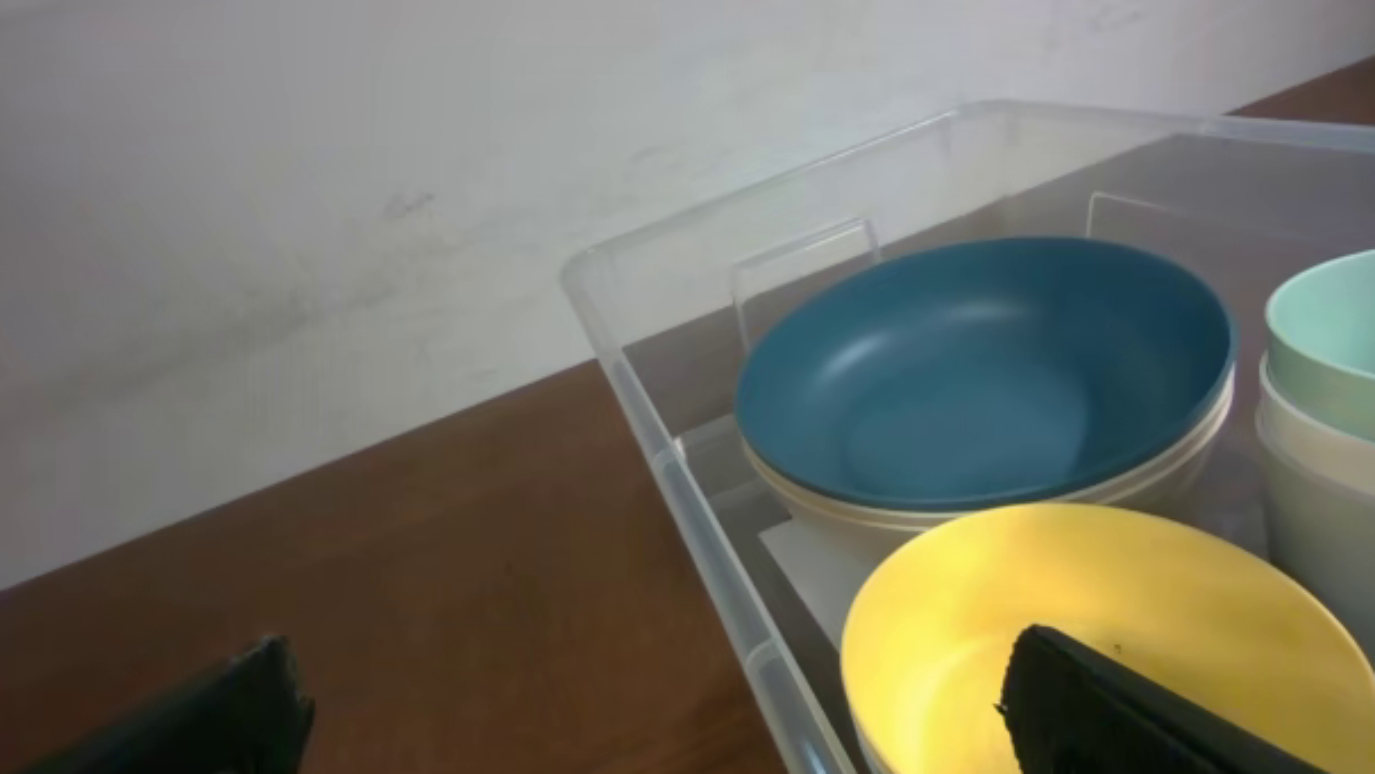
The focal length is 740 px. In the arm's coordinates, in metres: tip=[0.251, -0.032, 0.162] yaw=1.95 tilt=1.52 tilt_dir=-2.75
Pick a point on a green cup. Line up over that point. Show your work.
Green cup: pixel (1328, 305)
Where the gripper would land: below the image
Gap right in the image ≈ 0.182 m
Gap up in the image ≈ 0.130 m
Image right, in the arm's axes = (cos(yaw), sin(yaw)) = (cos(1.95), sin(1.95)) = (-0.370, 0.929)
Image up, in the arm's axes = (-sin(yaw), cos(yaw)) = (-0.929, -0.370)
Move = gap right × image right + gap up × image up = 0.182 × (-0.370, 0.929) + 0.130 × (-0.929, -0.370) = (-0.188, 0.121) m
Goal = tip + move = (0.251, -0.032) + (-0.188, 0.121) = (0.063, 0.089) m
Length of the move = √((-0.188)² + 0.121²) = 0.224 m
Lined up to begin with (within 0.02 m)? 0.224 ≥ 0.02, so no
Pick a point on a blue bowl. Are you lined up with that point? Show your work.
Blue bowl: pixel (1001, 366)
Where the gripper would land: below the image
Gap right in the image ≈ 0.140 m
Gap up in the image ≈ 0.276 m
Image right, in the arm's axes = (cos(yaw), sin(yaw)) = (cos(1.95), sin(1.95)) = (-0.370, 0.929)
Image up, in the arm's axes = (-sin(yaw), cos(yaw)) = (-0.929, -0.370)
Move = gap right × image right + gap up × image up = 0.140 × (-0.370, 0.929) + 0.276 × (-0.929, -0.370) = (-0.308, 0.028) m
Goal = tip + move = (0.251, -0.032) + (-0.308, 0.028) = (-0.057, -0.004) m
Length of the move = √((-0.308)² + 0.028²) = 0.309 m
Lined up (within 0.02 m)? 0.309 ≥ 0.02, so no
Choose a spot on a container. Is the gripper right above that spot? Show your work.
Container: pixel (1246, 196)
Where the gripper would land: below the image
Gap right in the image ≈ 0.227 m
Gap up in the image ≈ 0.232 m
Image right, in the arm's axes = (cos(yaw), sin(yaw)) = (cos(1.95), sin(1.95)) = (-0.370, 0.929)
Image up, in the arm's axes = (-sin(yaw), cos(yaw)) = (-0.929, -0.370)
Move = gap right × image right + gap up × image up = 0.227 × (-0.370, 0.929) + 0.232 × (-0.929, -0.370) = (-0.300, 0.125) m
Goal = tip + move = (0.251, -0.032) + (-0.300, 0.125) = (-0.049, 0.093) m
Length of the move = √((-0.300)² + 0.125²) = 0.325 m
Lined up (within 0.02 m)? 0.325 ≥ 0.02, so no
